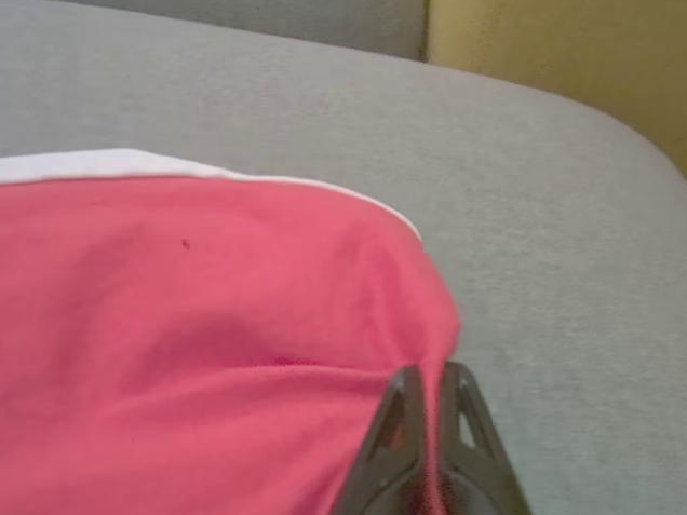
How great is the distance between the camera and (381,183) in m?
0.239

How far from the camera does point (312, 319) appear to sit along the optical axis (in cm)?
15.0

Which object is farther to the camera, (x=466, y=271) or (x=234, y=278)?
(x=466, y=271)

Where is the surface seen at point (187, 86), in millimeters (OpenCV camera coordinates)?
(-69, -76, 268)

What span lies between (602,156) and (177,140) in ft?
0.728

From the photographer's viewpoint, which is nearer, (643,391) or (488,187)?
(643,391)

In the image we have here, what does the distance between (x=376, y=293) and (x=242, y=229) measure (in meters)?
0.048

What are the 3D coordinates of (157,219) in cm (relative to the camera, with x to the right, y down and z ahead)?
(-5.6, -1.1, 17.4)

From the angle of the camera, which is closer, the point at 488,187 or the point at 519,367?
the point at 519,367

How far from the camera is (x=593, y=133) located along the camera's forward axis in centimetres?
31.5

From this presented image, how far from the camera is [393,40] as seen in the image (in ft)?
1.535

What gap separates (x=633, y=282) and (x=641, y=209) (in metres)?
0.060

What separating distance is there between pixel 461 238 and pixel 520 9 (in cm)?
23.8

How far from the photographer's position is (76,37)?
28.8cm

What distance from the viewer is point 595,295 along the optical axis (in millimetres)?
216

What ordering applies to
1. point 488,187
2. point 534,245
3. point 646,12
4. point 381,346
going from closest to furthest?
point 381,346 → point 534,245 → point 488,187 → point 646,12

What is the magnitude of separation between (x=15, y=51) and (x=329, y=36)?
0.241 meters

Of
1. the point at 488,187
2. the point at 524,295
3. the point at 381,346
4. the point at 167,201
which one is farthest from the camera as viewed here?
the point at 488,187

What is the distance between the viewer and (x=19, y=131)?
227 mm

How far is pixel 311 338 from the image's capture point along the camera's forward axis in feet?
0.480

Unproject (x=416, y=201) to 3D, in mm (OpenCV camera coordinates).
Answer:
(32, -24, 234)

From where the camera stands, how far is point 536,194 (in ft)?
0.834

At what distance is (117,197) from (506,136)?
0.633ft
